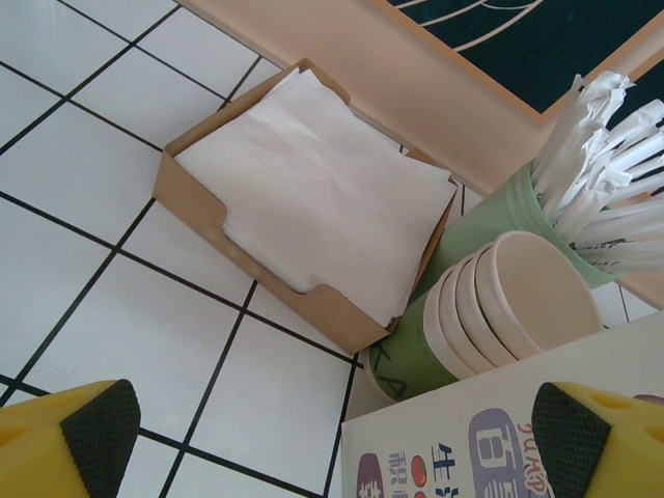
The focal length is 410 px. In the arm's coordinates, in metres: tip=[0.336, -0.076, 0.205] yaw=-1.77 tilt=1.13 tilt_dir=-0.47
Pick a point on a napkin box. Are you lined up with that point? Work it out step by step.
Napkin box: at (324, 306)
Where the gripper would land if it went straight down: (170, 475)
Offset right in the picture ≈ 0.079 m
Offset up in the picture ≈ 0.112 m
Picture right, in the arm's axes = (cos(yaw), sin(yaw)) = (cos(-1.77), sin(-1.77)) = (-0.198, -0.980)
Picture up, in the arm's axes = (-sin(yaw), cos(yaw)) = (0.980, -0.198)
Move = offset right × picture right + offset up × picture up = 0.079 × (-0.198, -0.980) + 0.112 × (0.980, -0.198) = (0.094, -0.100) m
Target = tip + move = (0.336, -0.076) + (0.094, -0.100) = (0.430, -0.176) m
Length of the move = √(0.094² + (-0.100)²) = 0.137 m
Lined up (within 0.02 m)? 0.137 ≥ 0.02, so no
